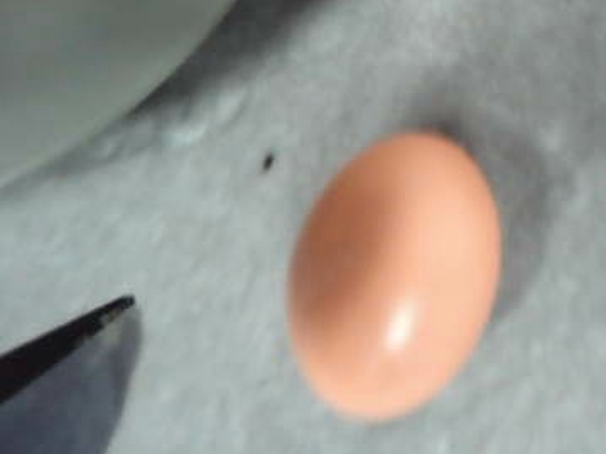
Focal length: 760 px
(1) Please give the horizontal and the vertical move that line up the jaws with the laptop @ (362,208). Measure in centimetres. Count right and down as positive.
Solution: not visible
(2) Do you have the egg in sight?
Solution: yes
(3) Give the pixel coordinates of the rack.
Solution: can't see any rack
